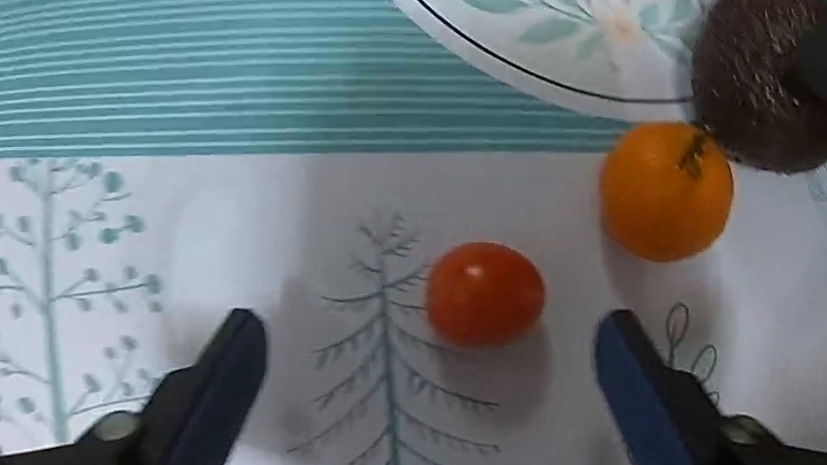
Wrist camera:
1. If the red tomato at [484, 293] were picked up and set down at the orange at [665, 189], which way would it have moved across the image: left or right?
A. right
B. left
A
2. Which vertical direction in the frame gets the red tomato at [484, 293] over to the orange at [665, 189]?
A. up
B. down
A
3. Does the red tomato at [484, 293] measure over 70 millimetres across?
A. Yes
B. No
B
